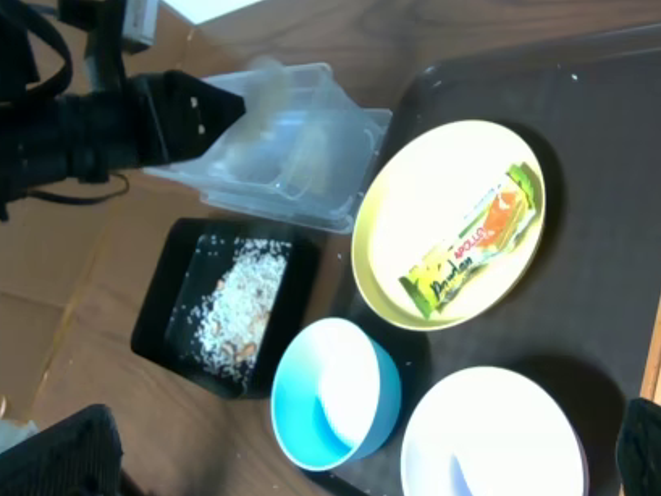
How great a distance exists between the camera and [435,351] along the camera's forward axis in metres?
0.411

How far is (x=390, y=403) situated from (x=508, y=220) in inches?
6.51

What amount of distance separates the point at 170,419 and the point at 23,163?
390 millimetres

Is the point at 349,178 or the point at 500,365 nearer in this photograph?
the point at 500,365

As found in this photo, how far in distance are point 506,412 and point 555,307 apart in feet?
0.266

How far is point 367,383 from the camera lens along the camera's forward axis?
1.447 feet

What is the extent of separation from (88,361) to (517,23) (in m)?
0.775

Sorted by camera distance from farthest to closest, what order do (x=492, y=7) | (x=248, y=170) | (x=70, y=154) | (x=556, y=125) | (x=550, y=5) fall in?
1. (x=248, y=170)
2. (x=492, y=7)
3. (x=550, y=5)
4. (x=556, y=125)
5. (x=70, y=154)

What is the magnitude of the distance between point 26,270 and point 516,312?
0.853m

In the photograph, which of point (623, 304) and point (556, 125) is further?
point (556, 125)

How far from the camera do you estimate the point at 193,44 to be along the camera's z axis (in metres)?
1.012

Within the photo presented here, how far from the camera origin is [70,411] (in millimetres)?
831

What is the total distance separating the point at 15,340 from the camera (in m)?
0.928

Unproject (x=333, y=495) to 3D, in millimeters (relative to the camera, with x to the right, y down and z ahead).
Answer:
(3, 205, 431)

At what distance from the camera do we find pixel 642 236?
0.331 metres

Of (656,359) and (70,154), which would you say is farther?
(70,154)

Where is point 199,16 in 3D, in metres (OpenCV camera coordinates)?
(-0.244, -0.434, 1.002)

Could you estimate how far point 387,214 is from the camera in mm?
493

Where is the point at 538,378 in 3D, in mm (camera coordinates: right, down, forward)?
(142, 89, 346)

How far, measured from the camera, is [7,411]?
938mm

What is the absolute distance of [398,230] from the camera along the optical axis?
1.577 ft

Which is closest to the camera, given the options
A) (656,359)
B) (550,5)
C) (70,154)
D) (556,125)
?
(656,359)

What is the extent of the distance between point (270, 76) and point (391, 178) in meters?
0.186
